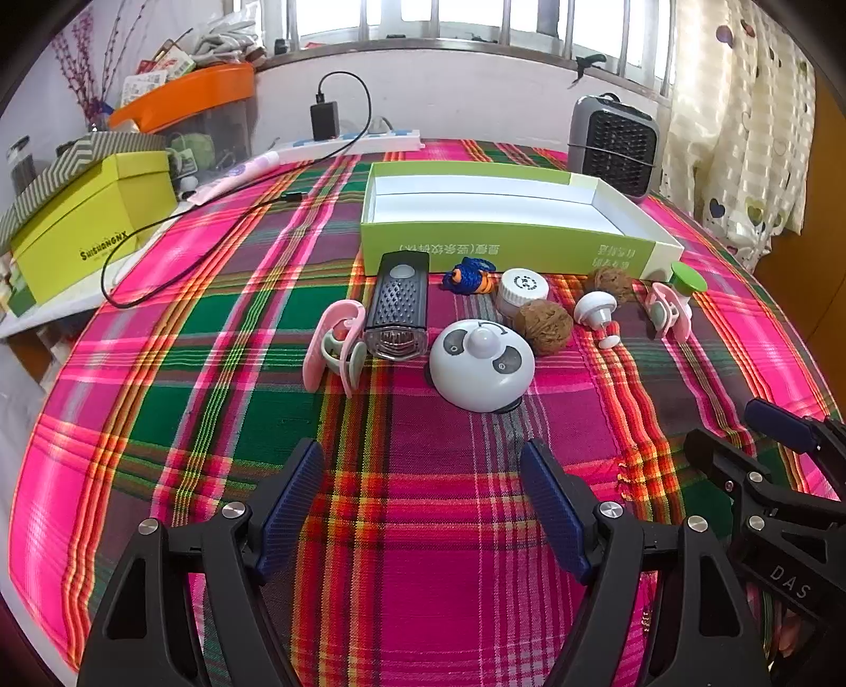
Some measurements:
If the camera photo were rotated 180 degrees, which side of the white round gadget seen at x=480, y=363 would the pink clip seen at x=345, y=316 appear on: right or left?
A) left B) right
B) right
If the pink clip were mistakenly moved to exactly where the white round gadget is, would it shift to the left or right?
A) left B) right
B) right
